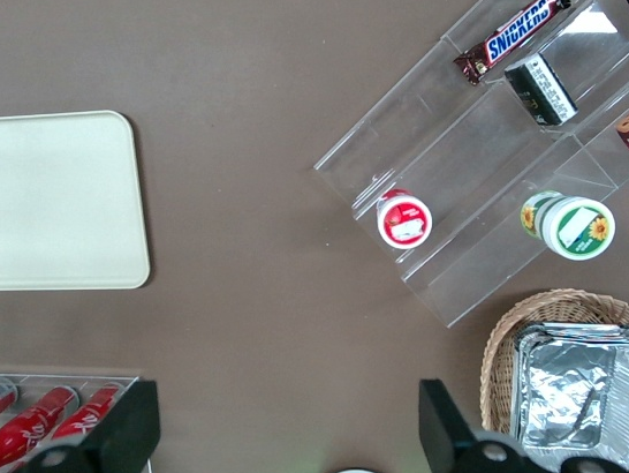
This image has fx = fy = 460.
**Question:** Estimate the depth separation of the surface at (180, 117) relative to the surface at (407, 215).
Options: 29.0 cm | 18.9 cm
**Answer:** 18.9 cm

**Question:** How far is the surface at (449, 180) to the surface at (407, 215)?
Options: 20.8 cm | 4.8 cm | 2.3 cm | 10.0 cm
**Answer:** 20.8 cm

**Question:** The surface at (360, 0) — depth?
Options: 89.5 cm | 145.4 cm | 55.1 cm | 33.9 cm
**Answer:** 55.1 cm

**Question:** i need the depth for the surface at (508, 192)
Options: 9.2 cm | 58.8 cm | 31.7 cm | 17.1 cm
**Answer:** 58.8 cm

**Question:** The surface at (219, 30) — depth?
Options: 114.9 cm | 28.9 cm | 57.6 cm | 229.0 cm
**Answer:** 57.6 cm

